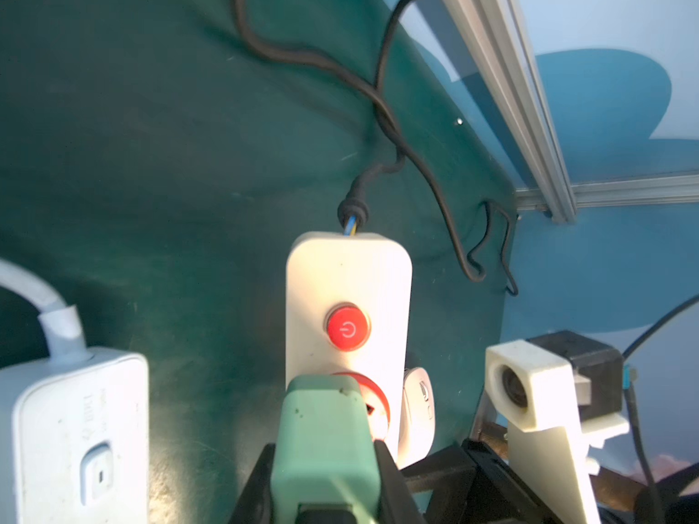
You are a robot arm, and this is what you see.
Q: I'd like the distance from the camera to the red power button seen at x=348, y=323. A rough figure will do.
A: about 11 cm
